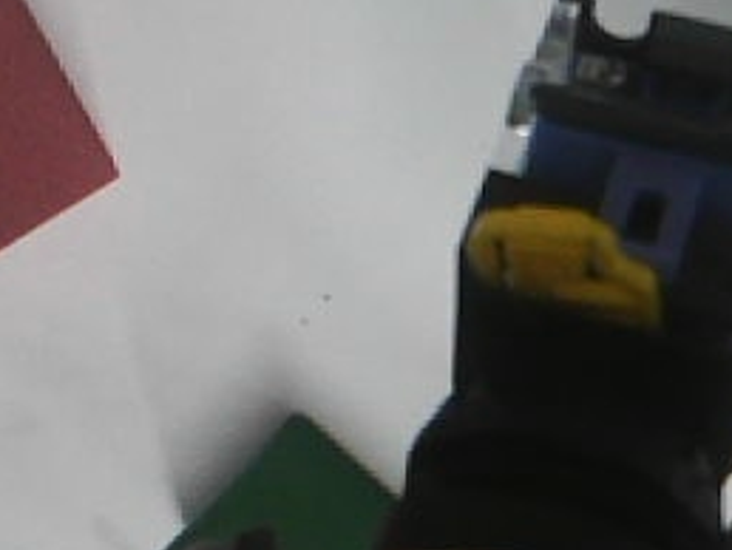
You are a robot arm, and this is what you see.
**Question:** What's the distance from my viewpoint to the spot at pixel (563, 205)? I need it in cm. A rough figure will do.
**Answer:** Around 12 centimeters

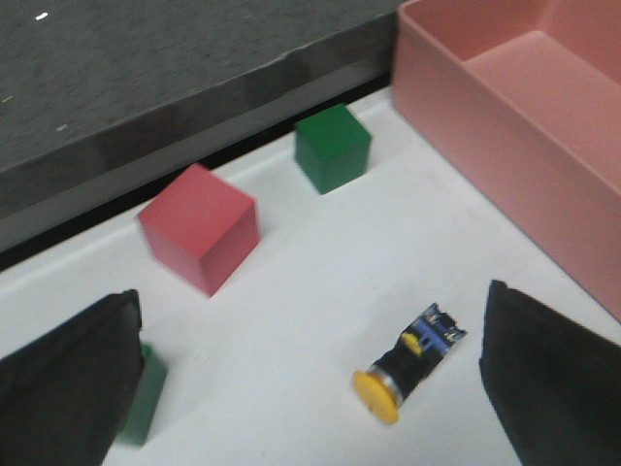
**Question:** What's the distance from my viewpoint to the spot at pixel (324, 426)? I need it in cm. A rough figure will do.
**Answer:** Around 31 centimeters

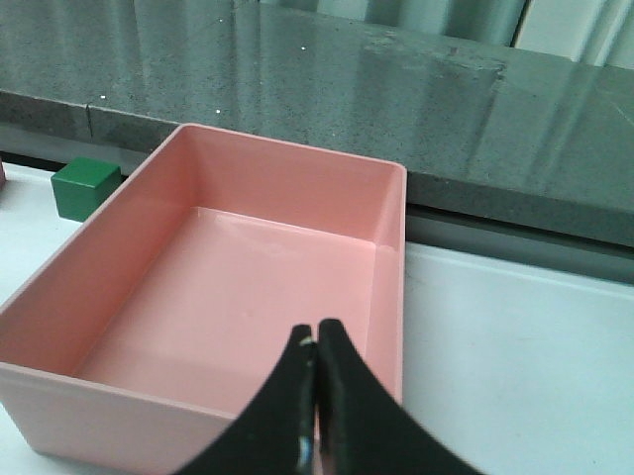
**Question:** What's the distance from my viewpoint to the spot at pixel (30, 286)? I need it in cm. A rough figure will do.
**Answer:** Around 31 centimeters

